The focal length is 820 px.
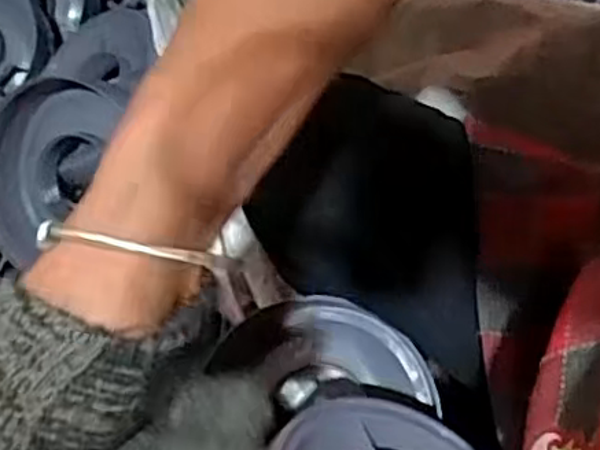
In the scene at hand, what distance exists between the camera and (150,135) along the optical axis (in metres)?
0.256

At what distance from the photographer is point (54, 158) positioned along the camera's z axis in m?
0.649

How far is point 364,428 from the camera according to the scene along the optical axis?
0.480 metres

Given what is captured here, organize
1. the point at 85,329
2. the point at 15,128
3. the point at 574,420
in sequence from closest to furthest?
the point at 85,329 → the point at 574,420 → the point at 15,128

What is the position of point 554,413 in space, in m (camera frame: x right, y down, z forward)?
(0.090, 0.066, 0.294)

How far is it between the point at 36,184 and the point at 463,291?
1.201 feet

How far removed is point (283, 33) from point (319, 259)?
0.232 m

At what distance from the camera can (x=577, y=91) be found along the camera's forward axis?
0.580 metres

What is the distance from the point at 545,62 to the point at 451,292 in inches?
8.33

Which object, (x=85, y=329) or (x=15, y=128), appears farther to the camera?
(x=15, y=128)

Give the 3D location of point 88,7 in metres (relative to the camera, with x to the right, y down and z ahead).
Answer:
(-0.212, -0.220, 0.822)

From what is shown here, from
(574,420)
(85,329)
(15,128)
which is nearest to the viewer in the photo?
(85,329)

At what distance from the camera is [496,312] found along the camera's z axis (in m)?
0.450

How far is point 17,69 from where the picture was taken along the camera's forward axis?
0.769 meters

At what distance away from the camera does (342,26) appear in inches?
11.06

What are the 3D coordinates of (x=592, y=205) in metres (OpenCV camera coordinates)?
(0.162, -0.011, 0.446)

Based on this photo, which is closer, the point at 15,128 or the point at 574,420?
the point at 574,420

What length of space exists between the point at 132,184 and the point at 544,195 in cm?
27.4

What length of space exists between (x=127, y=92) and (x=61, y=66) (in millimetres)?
84

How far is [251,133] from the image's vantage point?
27.7cm

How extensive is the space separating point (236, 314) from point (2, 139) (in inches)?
9.06

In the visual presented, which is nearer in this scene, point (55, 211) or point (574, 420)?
point (574, 420)

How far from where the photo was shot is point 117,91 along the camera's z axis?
65.1 cm
